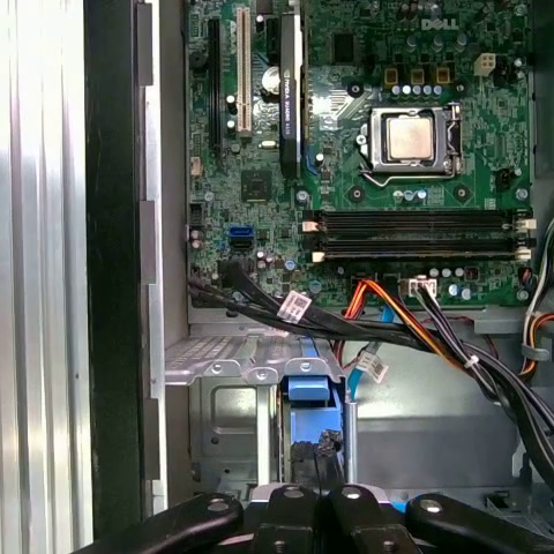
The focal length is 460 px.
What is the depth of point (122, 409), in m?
0.169
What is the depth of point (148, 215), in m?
0.173
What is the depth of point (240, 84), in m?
0.312
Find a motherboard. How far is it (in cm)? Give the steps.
Location: (359, 127)
Opposite edges: (188, 154), (529, 151)
Size in pixels = sqrt((529 - 188)^2 + (154 - 151)^2) = 341 px
True size ≈ 24.4 cm
Depth = focal length * true size / size in pixels = 460 * 24.4 / 341 = 32.9 cm
